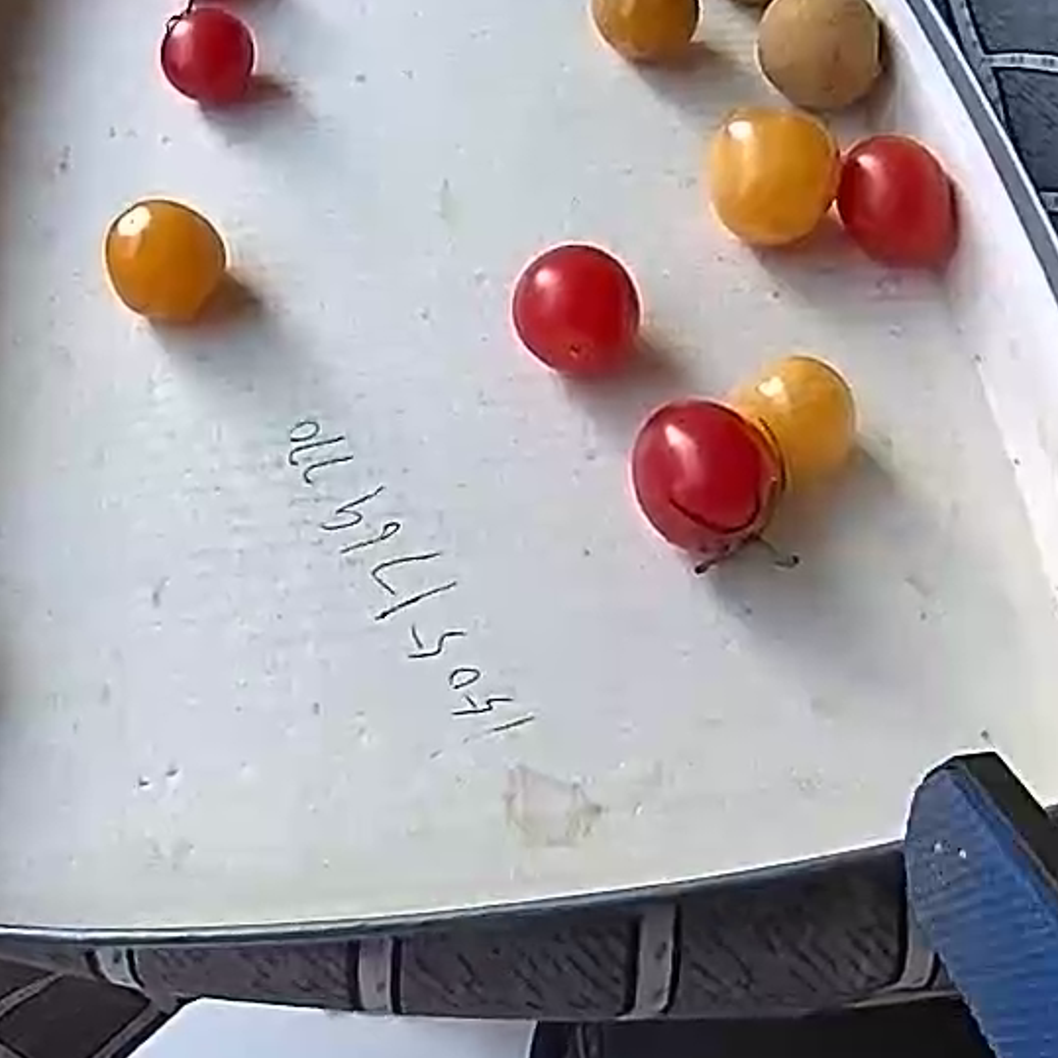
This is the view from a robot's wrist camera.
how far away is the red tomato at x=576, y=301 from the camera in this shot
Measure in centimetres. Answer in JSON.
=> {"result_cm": 19.1}
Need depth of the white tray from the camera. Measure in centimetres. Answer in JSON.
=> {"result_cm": 17.5}
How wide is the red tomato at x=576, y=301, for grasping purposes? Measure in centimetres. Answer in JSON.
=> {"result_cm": 2.1}
